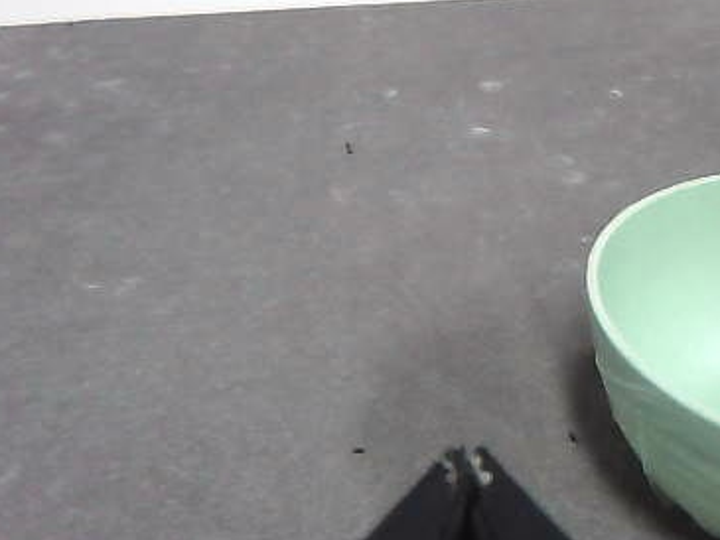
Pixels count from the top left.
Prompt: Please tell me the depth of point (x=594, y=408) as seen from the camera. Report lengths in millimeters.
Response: 310 millimeters.

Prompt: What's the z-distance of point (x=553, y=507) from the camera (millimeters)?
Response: 273 millimeters from the camera.

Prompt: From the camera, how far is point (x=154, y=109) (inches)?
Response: About 22.8 inches from the camera.

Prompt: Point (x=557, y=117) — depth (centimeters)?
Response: It's roughly 52.8 centimeters from the lens.

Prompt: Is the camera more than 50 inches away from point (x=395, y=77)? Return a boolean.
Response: false

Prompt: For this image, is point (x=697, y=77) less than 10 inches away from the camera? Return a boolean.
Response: false

